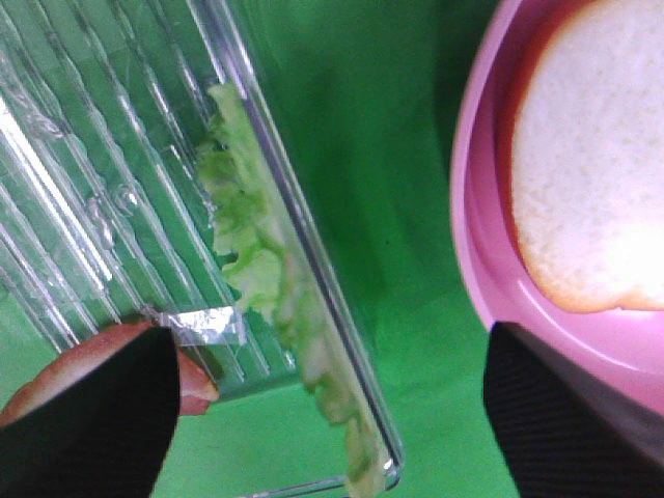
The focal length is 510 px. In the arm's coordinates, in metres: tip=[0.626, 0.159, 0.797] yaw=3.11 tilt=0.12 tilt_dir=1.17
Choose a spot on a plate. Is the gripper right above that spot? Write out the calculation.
Plate: at (616, 344)
Going straight down, the gripper lands at: (336, 231)
Error right in the picture ≈ 0.101 m
Error up in the picture ≈ -0.035 m
Picture right, in the arm's axes = (cos(yaw), sin(yaw)) = (cos(3.11), sin(3.11)) = (-1.000, 0.032)
Picture up, in the arm's axes = (-sin(yaw), cos(yaw)) = (-0.032, -1.000)
Move = error right × picture right + error up × picture up = 0.101 × (-1.000, 0.032) + (-0.035) × (-0.032, -1.000) = (-0.100, 0.038) m
New position = tip + move = (0.626, 0.159) + (-0.100, 0.038) = (0.526, 0.197) m
Length of the move = √((-0.100)² + 0.038²) = 0.107 m
Lined up (within 0.02 m)? 0.107 ≥ 0.02, so no
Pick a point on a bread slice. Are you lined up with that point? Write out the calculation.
Bread slice: at (584, 121)
Going straight down, the gripper lands at: (336, 231)
Error right in the picture ≈ 0.063 m
Error up in the picture ≈ 0.049 m
Picture right, in the arm's axes = (cos(yaw), sin(yaw)) = (cos(3.11), sin(3.11)) = (-1.000, 0.032)
Picture up, in the arm's axes = (-sin(yaw), cos(yaw)) = (-0.032, -1.000)
Move = error right × picture right + error up × picture up = 0.063 × (-1.000, 0.032) + 0.049 × (-0.032, -1.000) = (-0.065, -0.047) m
New position = tip + move = (0.626, 0.159) + (-0.065, -0.047) = (0.561, 0.112) m
Length of the move = √((-0.065)² + (-0.047)²) = 0.080 m
Lined up (within 0.02 m)? 0.080 ≥ 0.02, so no
